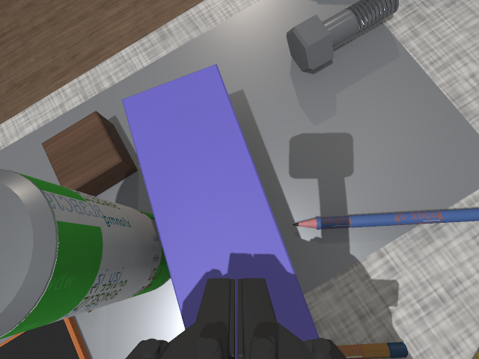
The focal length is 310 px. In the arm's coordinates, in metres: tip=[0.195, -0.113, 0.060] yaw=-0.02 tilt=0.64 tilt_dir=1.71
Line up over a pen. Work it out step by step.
Pen: at (392, 219)
Going straight down, the gripper lands at: (243, 294)
Gap right in the picture ≈ 0.089 m
Gap up in the picture ≈ 0.039 m
Picture right, in the arm's axes = (cos(yaw), sin(yaw)) = (cos(-0.02), sin(-0.02)) = (1.000, -0.020)
Picture up, in the arm's axes = (-sin(yaw), cos(yaw)) = (0.020, 1.000)
Move = gap right × picture right + gap up × picture up = 0.089 × (1.000, -0.020) + 0.039 × (0.020, 1.000) = (0.090, 0.037) m
New position = tip + move = (0.195, -0.113) + (0.090, 0.037) = (0.285, -0.076) m
Distance to move = √(0.090² + 0.037²) = 0.097 m
Lined up already (within 0.02 m)? 0.097 ≥ 0.02, so no
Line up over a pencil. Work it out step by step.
Pencil: at (374, 351)
Going straight down, the gripper lands at: (243, 294)
Gap right in the picture ≈ 0.071 m
Gap up in the picture ≈ -0.039 m
Picture right, in the arm's axes = (cos(yaw), sin(yaw)) = (cos(-0.02), sin(-0.02)) = (1.000, -0.020)
Picture up, in the arm's axes = (-sin(yaw), cos(yaw)) = (0.020, 1.000)
Move = gap right × picture right + gap up × picture up = 0.071 × (1.000, -0.020) + (-0.039) × (0.020, 1.000) = (0.070, -0.040) m
New position = tip + move = (0.195, -0.113) + (0.070, -0.040) = (0.265, -0.153) m
Distance to move = √(0.070² + (-0.040)²) = 0.081 m
Lined up already (within 0.02 m)? 0.081 ≥ 0.02, so no
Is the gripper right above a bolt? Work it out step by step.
Bolt: at (334, 31)
Going straight down, the gripper lands at: (243, 294)
Gap right in the picture ≈ 0.059 m
Gap up in the picture ≈ 0.167 m
Picture right, in the arm's axes = (cos(yaw), sin(yaw)) = (cos(-0.02), sin(-0.02)) = (1.000, -0.020)
Picture up, in the arm's axes = (-sin(yaw), cos(yaw)) = (0.020, 1.000)
Move = gap right × picture right + gap up × picture up = 0.059 × (1.000, -0.020) + 0.167 × (0.020, 1.000) = (0.062, 0.166) m
New position = tip + move = (0.195, -0.113) + (0.062, 0.166) = (0.257, 0.053) m
Distance to move = √(0.062² + 0.166²) = 0.177 m
Lined up (within 0.02 m)? 0.177 ≥ 0.02, so no
